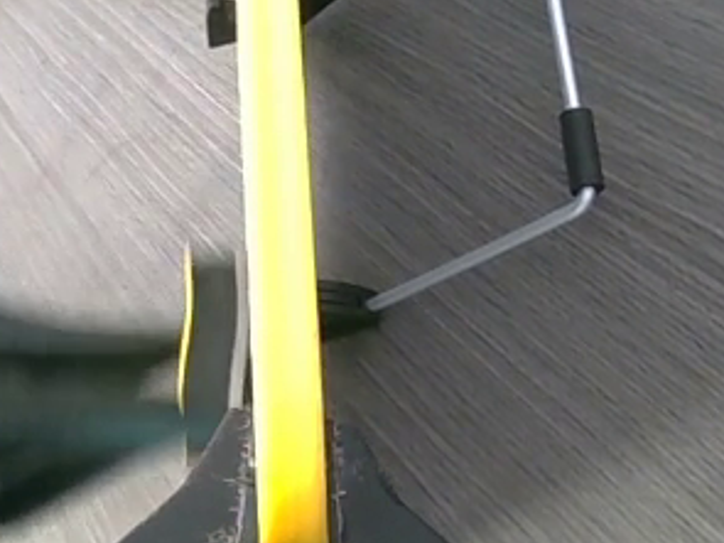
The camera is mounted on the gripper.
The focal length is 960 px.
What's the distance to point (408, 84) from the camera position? About 15.2 in
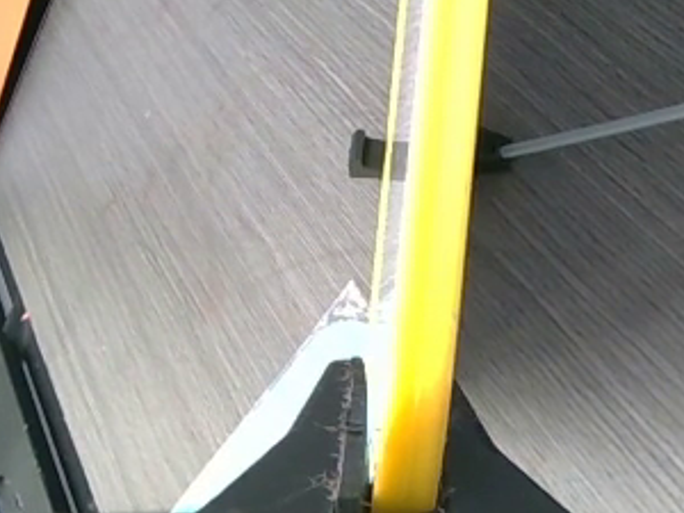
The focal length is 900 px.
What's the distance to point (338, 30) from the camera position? About 17.4 in
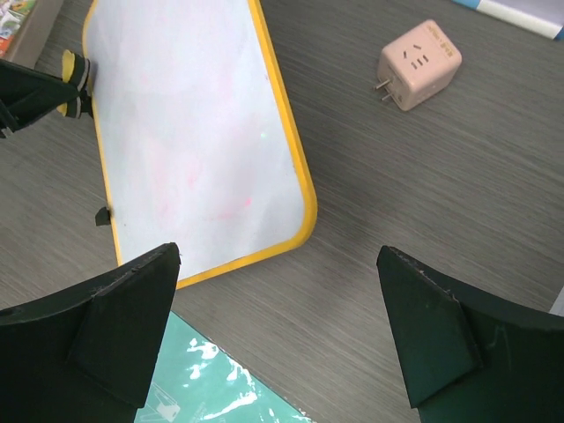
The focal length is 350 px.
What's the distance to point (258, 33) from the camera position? About 8.5 in
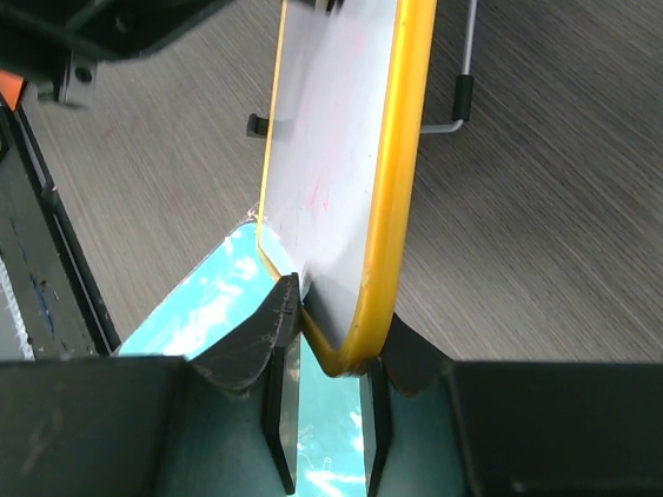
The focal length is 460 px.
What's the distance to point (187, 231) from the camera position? About 16.7 in
